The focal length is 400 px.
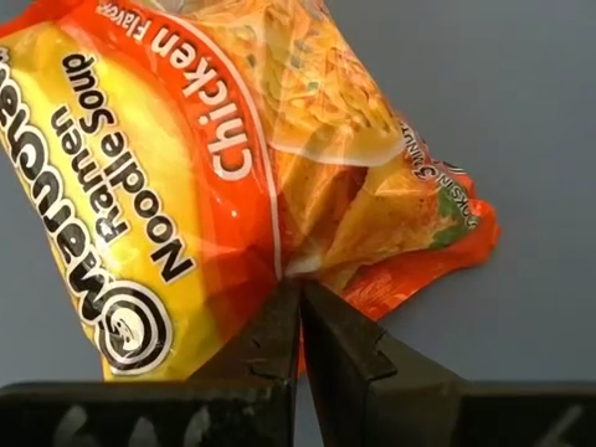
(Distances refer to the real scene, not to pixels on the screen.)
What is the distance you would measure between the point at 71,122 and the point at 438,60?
0.374 ft

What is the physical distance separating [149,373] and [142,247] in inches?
1.12

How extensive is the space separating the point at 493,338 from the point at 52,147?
0.123 metres

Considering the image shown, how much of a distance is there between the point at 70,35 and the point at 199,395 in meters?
0.107

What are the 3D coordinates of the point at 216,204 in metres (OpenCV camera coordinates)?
(-0.019, -0.004, 0.090)

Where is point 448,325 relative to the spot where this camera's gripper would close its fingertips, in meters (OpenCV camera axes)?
(0.040, 0.007, 0.001)

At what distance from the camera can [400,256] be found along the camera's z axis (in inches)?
4.23

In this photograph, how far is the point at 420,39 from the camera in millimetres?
140

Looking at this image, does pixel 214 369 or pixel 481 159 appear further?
pixel 481 159

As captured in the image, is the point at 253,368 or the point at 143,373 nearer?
the point at 253,368

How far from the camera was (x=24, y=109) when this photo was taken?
0.097m

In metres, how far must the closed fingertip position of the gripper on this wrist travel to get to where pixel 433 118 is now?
0.071

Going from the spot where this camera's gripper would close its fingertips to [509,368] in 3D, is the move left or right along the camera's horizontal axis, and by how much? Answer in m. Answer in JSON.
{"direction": "right", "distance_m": 0.054}

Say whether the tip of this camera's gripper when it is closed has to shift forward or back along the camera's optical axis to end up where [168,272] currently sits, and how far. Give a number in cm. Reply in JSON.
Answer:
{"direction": "back", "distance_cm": 2.2}

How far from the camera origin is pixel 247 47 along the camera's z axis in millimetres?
97

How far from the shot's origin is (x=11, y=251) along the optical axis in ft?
0.420

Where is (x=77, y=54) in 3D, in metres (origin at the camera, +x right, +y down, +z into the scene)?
(-0.057, -0.044, 0.099)

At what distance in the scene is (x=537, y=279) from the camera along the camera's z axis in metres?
0.113

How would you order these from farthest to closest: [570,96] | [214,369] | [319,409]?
[570,96] → [319,409] → [214,369]

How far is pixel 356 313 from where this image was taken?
85 millimetres

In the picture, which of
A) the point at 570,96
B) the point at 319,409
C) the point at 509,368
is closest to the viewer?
the point at 319,409

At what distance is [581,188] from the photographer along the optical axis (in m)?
0.120

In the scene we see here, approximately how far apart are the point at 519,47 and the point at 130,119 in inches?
4.85

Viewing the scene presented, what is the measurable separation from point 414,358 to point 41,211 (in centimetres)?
9.0

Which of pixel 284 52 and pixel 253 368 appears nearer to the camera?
pixel 253 368

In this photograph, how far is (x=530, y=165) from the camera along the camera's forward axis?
123 millimetres

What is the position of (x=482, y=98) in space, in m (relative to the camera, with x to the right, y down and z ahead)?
(0.057, -0.039, 0.131)
